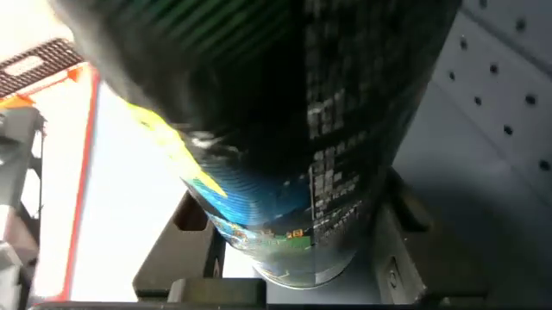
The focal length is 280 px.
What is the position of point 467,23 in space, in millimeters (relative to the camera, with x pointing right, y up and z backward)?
(103, 69, -152)

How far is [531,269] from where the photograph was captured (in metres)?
0.15

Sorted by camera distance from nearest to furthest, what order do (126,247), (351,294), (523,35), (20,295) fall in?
(523,35), (351,294), (126,247), (20,295)

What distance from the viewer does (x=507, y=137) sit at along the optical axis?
0.502 feet

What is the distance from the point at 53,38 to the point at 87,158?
1.388 feet

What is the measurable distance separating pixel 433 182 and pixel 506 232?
45 mm

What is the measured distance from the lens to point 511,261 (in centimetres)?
15.1

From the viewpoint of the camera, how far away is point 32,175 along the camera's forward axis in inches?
16.36

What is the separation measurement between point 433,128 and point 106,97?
0.31 metres

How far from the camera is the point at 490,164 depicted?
0.17 metres

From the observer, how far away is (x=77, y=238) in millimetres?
223

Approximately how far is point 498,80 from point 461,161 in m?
0.06

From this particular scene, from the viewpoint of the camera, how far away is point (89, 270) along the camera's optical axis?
0.675ft

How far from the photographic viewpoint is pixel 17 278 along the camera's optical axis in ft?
1.11

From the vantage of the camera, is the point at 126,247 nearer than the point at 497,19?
No

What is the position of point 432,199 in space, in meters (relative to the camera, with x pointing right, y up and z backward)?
(0.099, -0.029, -0.178)

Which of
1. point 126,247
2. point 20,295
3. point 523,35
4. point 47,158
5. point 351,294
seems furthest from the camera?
point 47,158

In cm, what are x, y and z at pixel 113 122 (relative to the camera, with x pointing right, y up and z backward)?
(-16.0, 3.0, -28.0)

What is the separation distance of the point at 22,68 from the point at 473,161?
0.75 metres

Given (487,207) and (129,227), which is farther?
(129,227)

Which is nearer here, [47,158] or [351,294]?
[351,294]

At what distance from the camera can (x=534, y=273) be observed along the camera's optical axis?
0.480 ft
